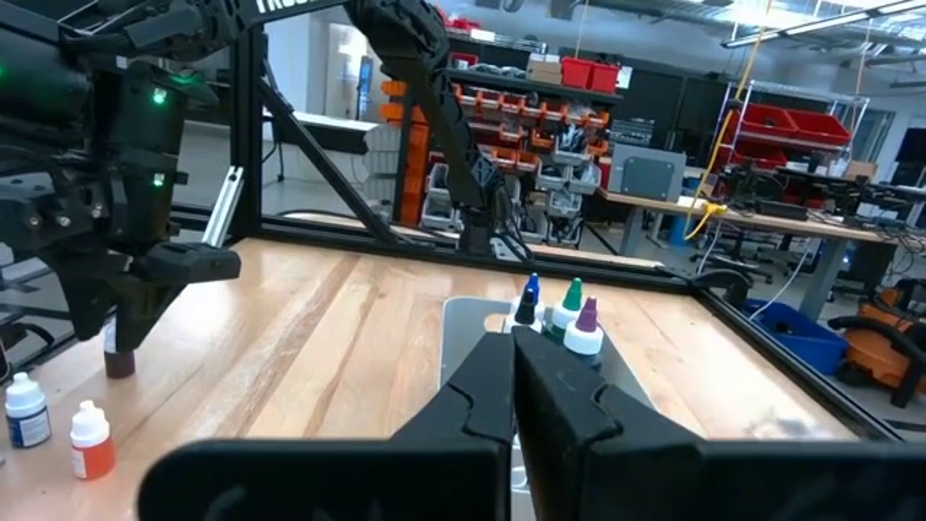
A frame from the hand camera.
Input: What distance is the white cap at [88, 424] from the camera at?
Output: That's 27 centimeters.
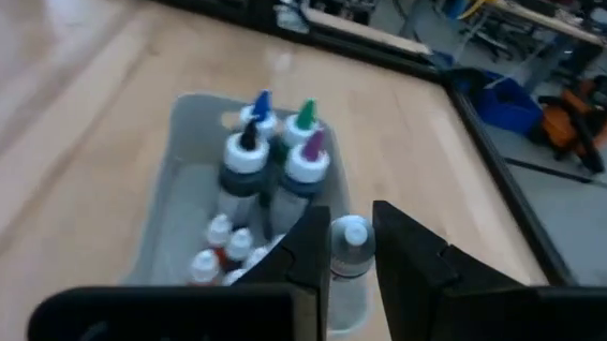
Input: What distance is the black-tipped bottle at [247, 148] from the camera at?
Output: That's 24 centimeters.
